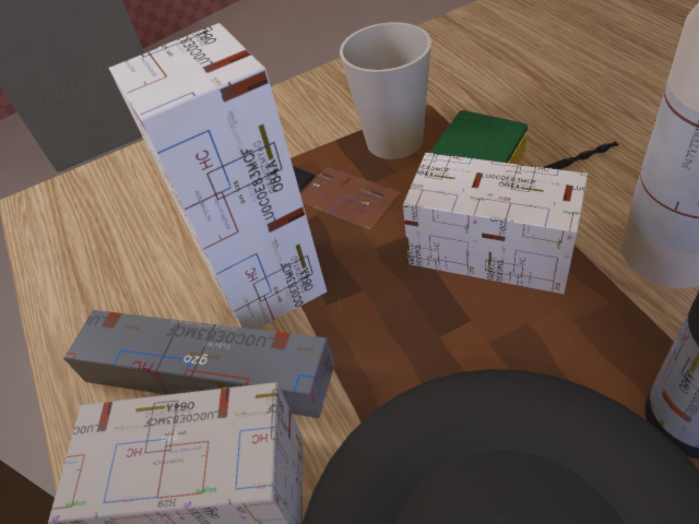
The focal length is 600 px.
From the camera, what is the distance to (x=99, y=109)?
2141mm

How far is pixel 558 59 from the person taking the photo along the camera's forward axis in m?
0.660

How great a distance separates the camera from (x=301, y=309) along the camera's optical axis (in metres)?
0.484

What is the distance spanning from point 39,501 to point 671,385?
0.958 meters

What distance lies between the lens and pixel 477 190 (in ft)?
1.455

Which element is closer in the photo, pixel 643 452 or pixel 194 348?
pixel 643 452

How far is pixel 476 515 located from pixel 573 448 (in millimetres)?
74

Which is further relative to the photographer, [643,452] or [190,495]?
[643,452]

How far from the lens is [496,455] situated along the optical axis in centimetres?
38.0

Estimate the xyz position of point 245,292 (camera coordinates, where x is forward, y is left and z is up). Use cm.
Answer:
(44.2, 7.7, -2.2)

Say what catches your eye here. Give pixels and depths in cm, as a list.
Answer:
- box [185, 461]: 32.9 cm
- cup [389, 91]: 51.9 cm

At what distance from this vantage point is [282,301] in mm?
470

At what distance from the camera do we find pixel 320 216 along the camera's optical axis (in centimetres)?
55.0

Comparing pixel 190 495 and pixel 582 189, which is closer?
pixel 190 495

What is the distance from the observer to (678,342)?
1.077 ft

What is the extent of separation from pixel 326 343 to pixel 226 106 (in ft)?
0.566

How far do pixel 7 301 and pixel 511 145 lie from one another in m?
1.760

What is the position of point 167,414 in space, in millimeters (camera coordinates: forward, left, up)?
(349, 105, -88)
